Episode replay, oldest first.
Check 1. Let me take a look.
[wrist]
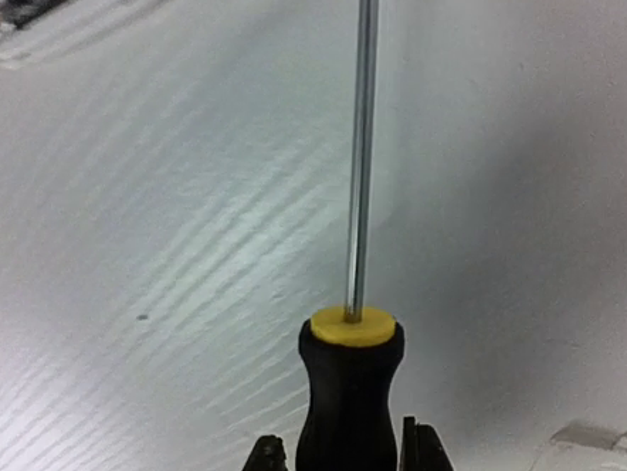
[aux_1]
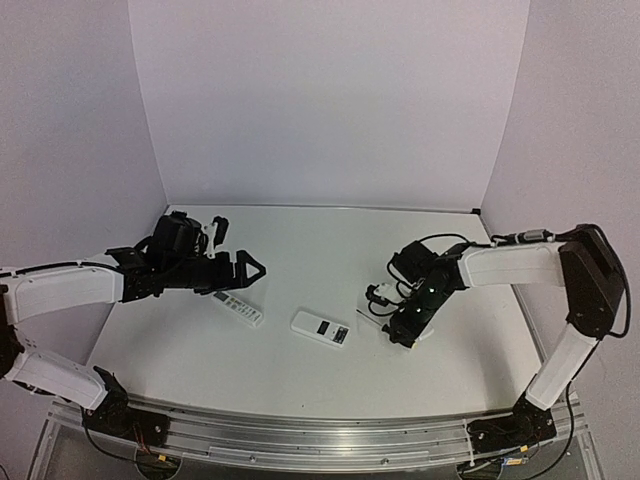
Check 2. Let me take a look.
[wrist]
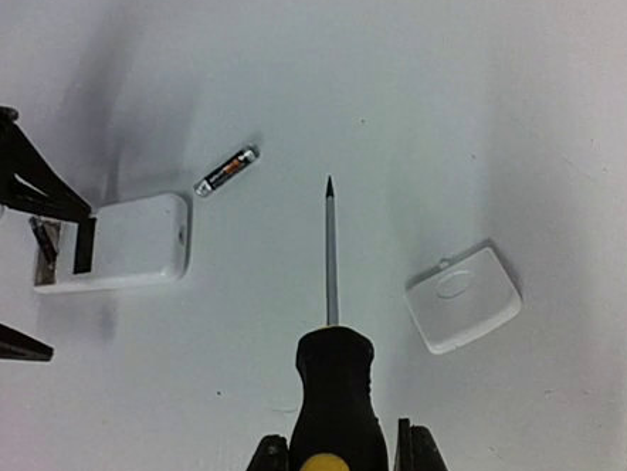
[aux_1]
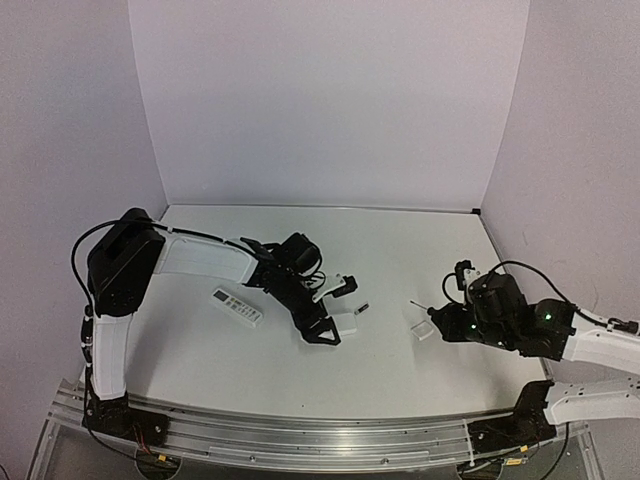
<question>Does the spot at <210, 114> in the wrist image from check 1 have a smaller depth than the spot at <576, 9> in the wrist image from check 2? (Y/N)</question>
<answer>Y.</answer>
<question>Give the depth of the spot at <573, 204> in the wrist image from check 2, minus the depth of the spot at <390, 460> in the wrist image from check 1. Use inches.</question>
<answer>5.3 inches.</answer>
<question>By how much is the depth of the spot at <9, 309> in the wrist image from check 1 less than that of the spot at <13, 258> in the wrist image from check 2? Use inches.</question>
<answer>8.4 inches.</answer>
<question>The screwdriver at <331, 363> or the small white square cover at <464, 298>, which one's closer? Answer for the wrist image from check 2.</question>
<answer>The screwdriver.</answer>
